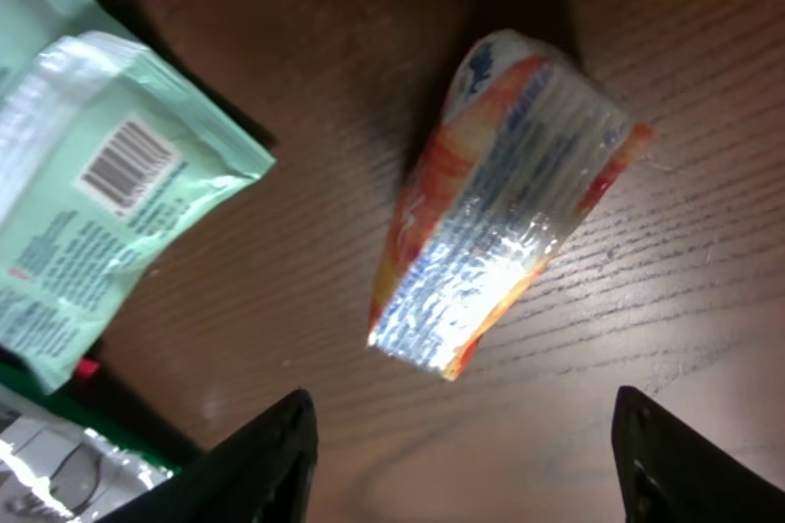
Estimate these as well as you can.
[INFO] in-plane offset from the gripper axis to the teal packet located at column 122, row 153 (cm; count left and up as positive): [+9.1, +4.5]
[INFO] remaining TCP advance to the teal packet located at column 122, row 153 (cm): 5.5
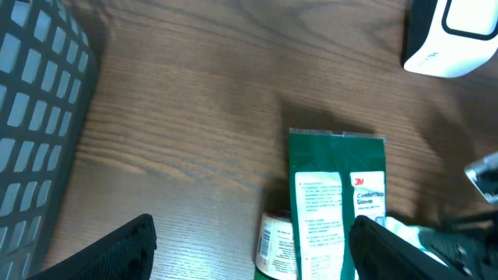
[INFO] in-plane offset from the gripper axis to the barcode (cm; use signs: + is left and up): [-1.6, -14.2]
[INFO] remaining TCP advance to the barcode (cm): 12.1
